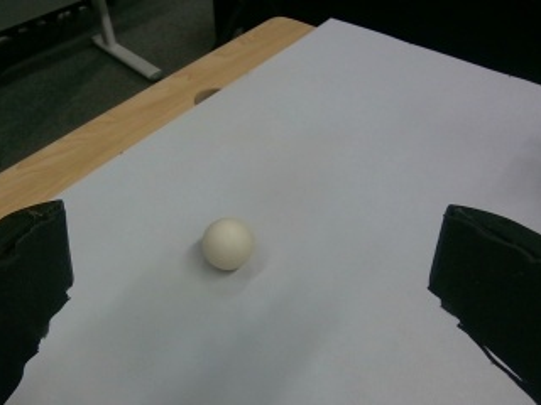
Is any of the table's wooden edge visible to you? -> Yes, a strip of the wooden edge is visible.
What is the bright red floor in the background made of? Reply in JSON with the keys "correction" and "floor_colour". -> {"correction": "The floor in the background is not bright red; it looks dark, and I can't be sure what it is made of.", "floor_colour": "dark grey"}
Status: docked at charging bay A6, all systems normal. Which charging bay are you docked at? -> I am docked at charging bay A6.
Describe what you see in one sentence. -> A small off-white ball rests on a white surface over a wooden table, with dark gripper fingers at the left and right edges.
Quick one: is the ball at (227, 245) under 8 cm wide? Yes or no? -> yes
